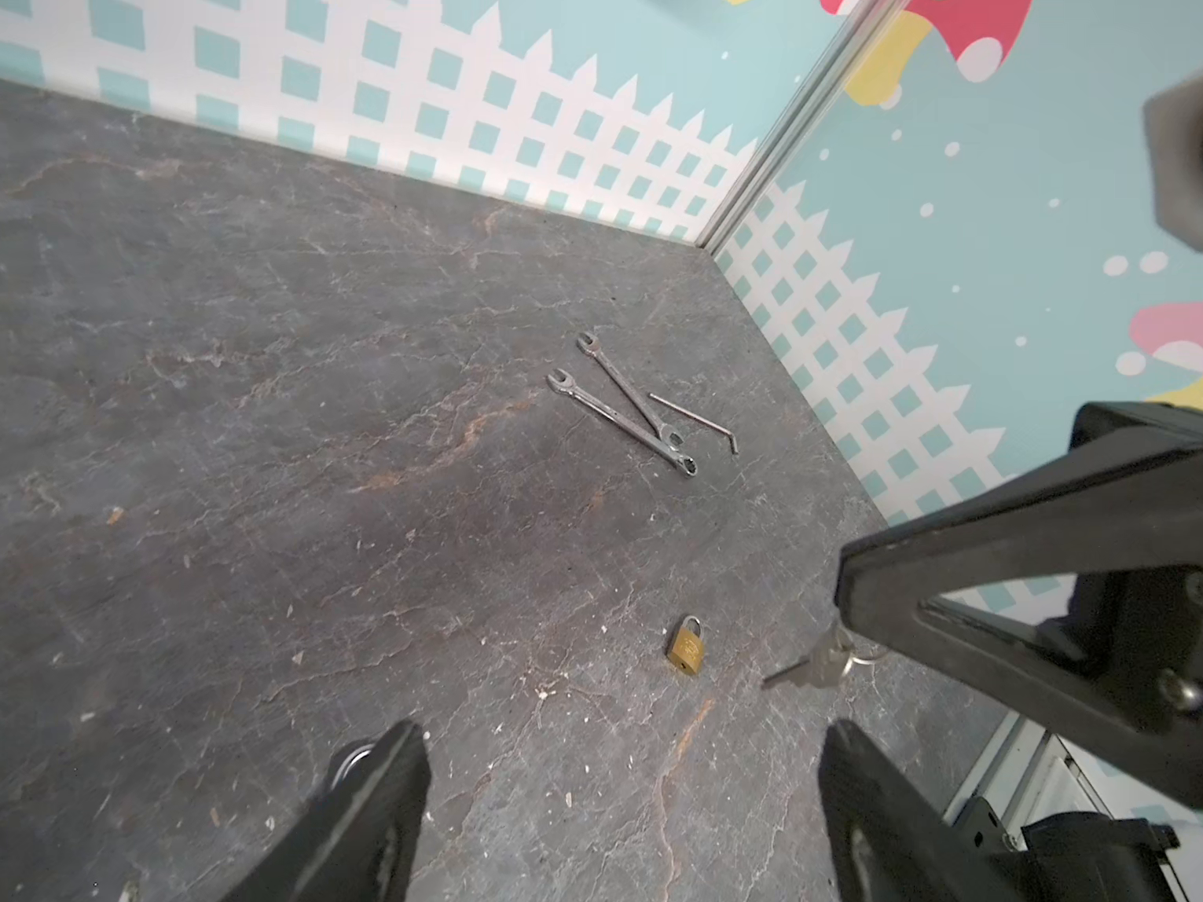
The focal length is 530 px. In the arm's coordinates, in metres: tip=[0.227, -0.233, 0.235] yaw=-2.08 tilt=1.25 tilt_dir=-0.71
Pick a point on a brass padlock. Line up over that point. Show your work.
Brass padlock: at (687, 647)
Spot straight below the gripper: (365, 885)
Offset right in the image ≈ 0.185 m
Offset up in the image ≈ 0.135 m
Image right, in the arm's axes = (cos(yaw), sin(yaw)) = (cos(-2.08), sin(-2.08)) = (-0.487, -0.873)
Image up, in the arm's axes = (-sin(yaw), cos(yaw)) = (0.873, -0.487)
Move = offset right × image right + offset up × image up = 0.185 × (-0.487, -0.873) + 0.135 × (0.873, -0.487) = (0.028, -0.227) m
Target = tip + move = (0.227, -0.233) + (0.028, -0.227) = (0.255, -0.460) m
Distance to move = √(0.028² + (-0.227)²) = 0.229 m
Lined up to begin with (within 0.02 m)? 0.229 ≥ 0.02, so no
